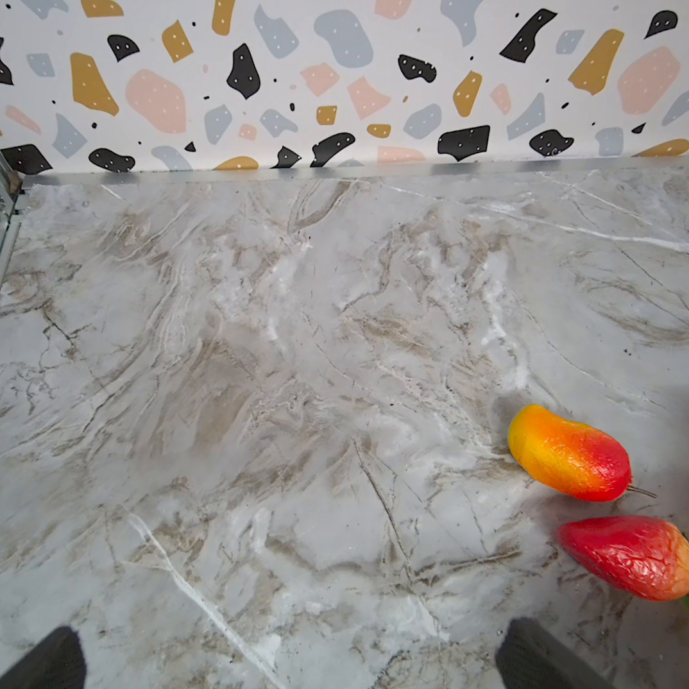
Question: How far should the hand move laterally to line up with the strawberry at pixel <634, 549> in cm?
Answer: right by 21.2 cm

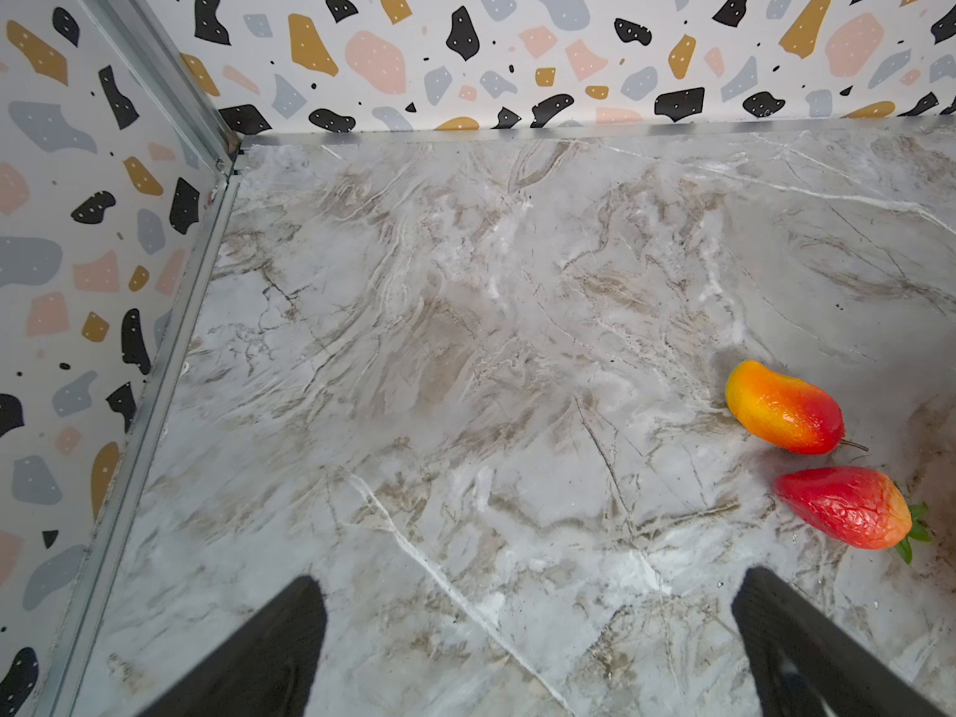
Question: How far should the hand move laterally to line up with the red fruit at pixel <847, 499> in cm?
Answer: right by 20.2 cm

